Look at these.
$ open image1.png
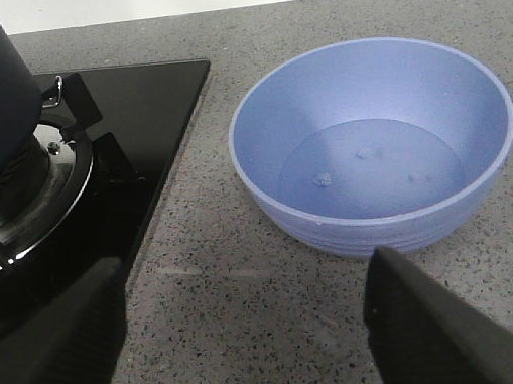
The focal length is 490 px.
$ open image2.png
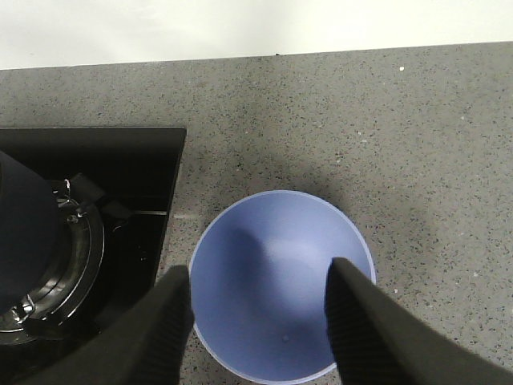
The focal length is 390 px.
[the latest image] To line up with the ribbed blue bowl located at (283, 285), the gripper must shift right.
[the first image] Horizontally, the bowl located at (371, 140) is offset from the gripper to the right.
